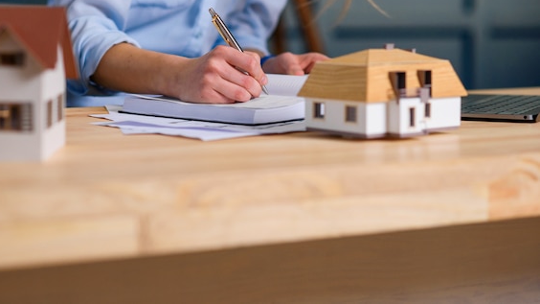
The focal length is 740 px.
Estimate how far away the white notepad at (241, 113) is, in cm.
83.6
